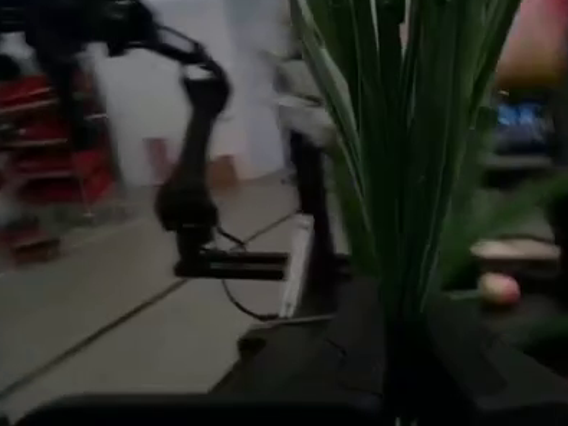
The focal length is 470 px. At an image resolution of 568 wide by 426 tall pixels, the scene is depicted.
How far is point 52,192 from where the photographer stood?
422.7 centimetres

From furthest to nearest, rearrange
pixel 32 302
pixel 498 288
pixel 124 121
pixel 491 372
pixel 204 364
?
pixel 124 121
pixel 32 302
pixel 204 364
pixel 498 288
pixel 491 372

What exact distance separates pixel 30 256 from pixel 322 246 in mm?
3820

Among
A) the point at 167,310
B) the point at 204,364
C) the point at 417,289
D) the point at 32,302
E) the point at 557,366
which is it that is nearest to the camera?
the point at 417,289

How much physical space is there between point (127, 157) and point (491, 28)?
582.2cm

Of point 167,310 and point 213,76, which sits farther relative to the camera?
point 167,310

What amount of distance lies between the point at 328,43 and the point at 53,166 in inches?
176.51

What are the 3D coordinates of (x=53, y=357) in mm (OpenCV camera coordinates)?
(-1069, 684, 2357)

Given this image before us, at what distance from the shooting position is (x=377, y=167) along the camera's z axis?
107 millimetres

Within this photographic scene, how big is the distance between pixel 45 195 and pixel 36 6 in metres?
4.036

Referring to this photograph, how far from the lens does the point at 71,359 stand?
2.315 m

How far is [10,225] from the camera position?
416.6cm

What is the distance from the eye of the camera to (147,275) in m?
3.279

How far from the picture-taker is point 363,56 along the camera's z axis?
104 millimetres

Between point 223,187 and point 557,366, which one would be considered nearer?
point 557,366

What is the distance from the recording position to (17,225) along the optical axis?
13.700 feet

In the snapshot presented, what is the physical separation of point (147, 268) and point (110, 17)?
2954 millimetres

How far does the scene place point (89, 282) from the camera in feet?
10.731

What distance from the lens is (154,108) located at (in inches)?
217.80

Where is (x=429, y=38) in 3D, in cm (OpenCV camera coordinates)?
(3.2, -3.9, 10.0)

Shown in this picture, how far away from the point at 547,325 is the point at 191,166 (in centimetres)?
57.9

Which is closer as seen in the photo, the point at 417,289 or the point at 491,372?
the point at 491,372

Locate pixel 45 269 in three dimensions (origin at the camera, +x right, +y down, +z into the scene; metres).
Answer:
(-1.715, 0.418, 3.666)
